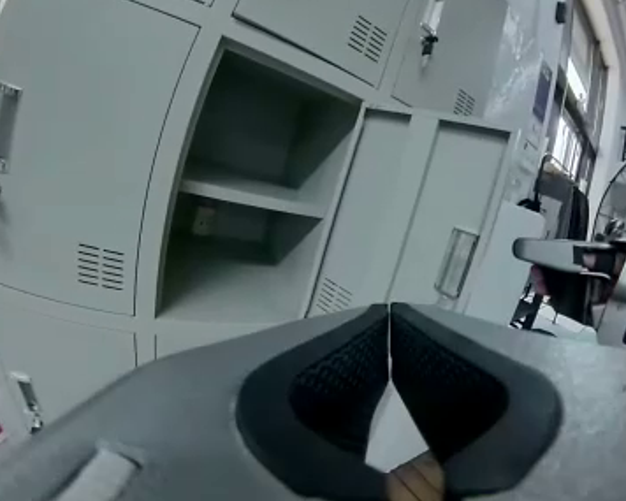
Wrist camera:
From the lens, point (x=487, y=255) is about 0.63 meters away.
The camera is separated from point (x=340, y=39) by 0.33 meters.
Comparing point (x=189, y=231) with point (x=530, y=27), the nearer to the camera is point (x=189, y=231).
